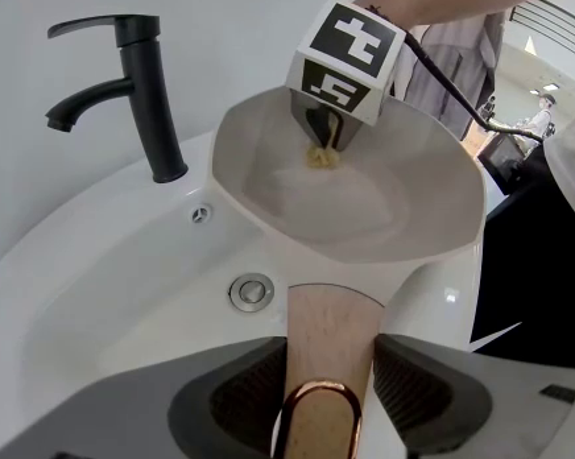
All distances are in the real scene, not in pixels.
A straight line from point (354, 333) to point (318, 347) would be 0.019m long.
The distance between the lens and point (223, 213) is 0.259m.
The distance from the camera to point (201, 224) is 0.247m.
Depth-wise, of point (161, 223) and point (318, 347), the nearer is point (318, 347).
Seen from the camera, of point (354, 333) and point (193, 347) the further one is point (193, 347).
